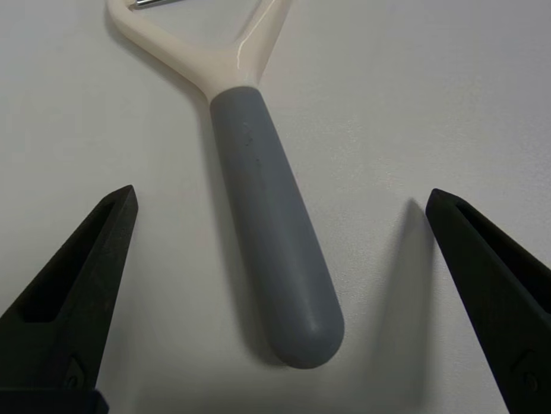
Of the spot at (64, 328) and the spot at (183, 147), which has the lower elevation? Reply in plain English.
It's the spot at (183, 147).
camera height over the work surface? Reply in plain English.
It's 12.6cm up.
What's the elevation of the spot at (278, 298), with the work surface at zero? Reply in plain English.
Its height is 2.1cm.
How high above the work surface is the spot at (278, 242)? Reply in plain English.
Its height is 2.0cm.
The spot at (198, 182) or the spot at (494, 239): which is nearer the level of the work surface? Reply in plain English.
It's the spot at (198, 182).
